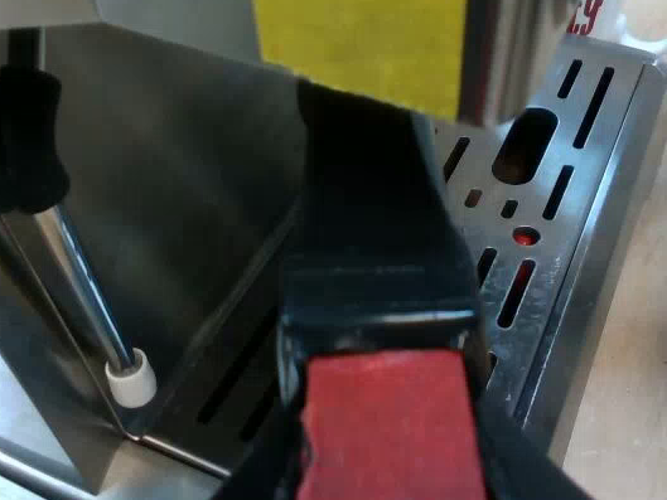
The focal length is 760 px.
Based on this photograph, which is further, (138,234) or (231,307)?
(231,307)

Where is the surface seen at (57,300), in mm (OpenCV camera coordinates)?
(-70, 13, 197)

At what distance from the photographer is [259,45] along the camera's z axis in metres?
0.10

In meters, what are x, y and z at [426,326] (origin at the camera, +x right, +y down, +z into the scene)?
(0.011, 0.009, 0.092)

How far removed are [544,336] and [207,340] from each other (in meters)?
0.12

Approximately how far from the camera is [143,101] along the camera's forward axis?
204 mm

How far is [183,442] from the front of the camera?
0.24 metres

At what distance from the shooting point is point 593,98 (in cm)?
36.2

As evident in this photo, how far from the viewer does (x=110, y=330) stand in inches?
8.26

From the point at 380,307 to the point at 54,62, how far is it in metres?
0.11

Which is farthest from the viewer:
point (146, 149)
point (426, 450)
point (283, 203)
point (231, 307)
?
point (283, 203)

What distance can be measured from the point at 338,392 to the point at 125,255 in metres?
0.14

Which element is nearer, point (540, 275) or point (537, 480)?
point (537, 480)

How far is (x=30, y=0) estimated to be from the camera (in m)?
0.10

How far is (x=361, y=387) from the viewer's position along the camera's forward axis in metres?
0.09

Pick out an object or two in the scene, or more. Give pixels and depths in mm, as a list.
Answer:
- white mug [660,15]: 527 mm
- slotted drip tray [571,215]: 311 mm
- black knob [4,140]: 154 mm

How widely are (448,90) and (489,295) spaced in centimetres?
21.2

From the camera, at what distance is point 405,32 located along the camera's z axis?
0.257 feet
